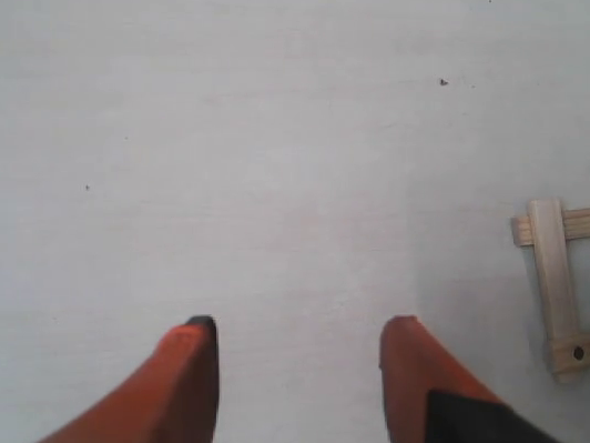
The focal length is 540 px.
Tell me the distance from the camera to pixel (130, 343).
=> about 27.6cm
Report the depth value at pixel (522, 282).
=> about 33.1cm
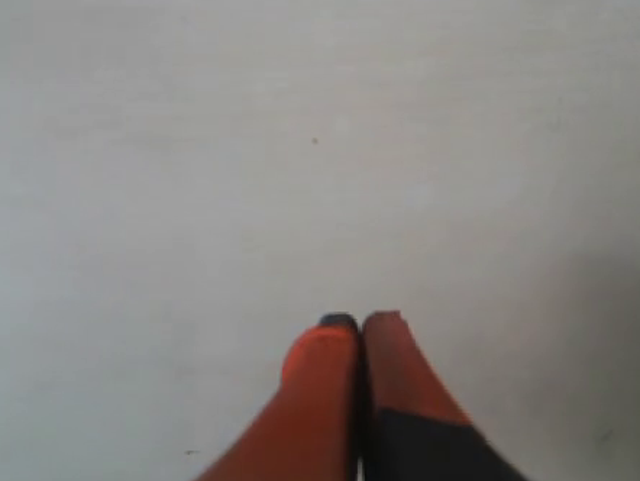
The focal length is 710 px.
Tell me the distance from the camera to pixel (559, 16).
=> about 23.6cm
Report the depth value at pixel (595, 448).
=> about 23.3cm
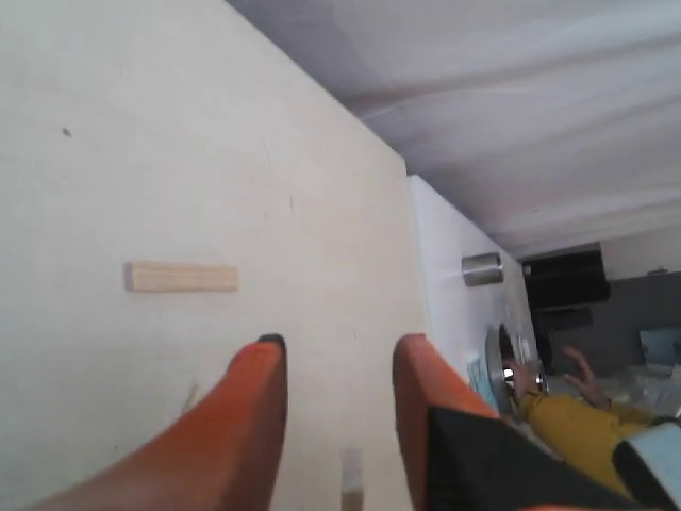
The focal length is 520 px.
Tell me the distance from the camera to pixel (113, 214).
=> about 33.3cm
Report the depth value at pixel (314, 372).
=> about 51.1cm
